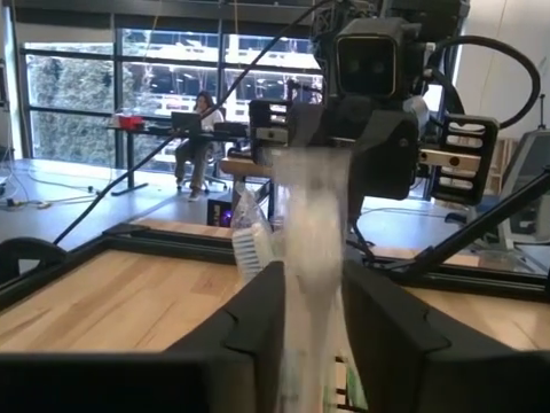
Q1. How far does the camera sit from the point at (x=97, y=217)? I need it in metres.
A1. 3.294

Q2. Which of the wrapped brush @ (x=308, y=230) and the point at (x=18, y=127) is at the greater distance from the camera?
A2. point at (x=18, y=127)

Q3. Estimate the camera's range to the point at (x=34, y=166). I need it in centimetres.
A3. 456.4

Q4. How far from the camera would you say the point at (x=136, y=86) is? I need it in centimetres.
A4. 442.7

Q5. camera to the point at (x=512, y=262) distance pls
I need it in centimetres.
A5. 64.0

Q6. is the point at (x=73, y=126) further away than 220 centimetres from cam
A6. yes

